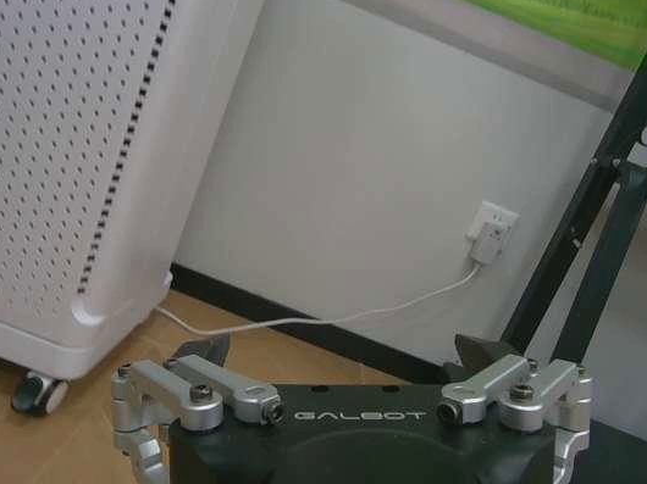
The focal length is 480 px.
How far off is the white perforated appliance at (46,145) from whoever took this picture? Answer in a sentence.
The white perforated appliance at (46,145) sits about 49.6 cm away.
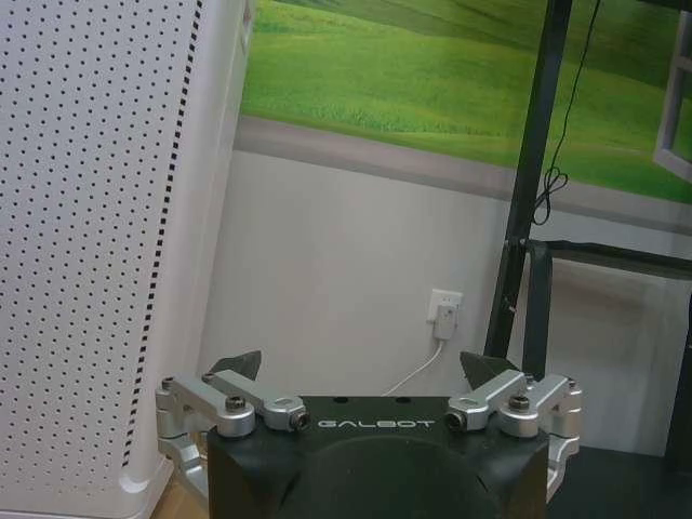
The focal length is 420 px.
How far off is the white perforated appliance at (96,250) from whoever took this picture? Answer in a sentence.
The white perforated appliance at (96,250) sits about 51.6 cm away.
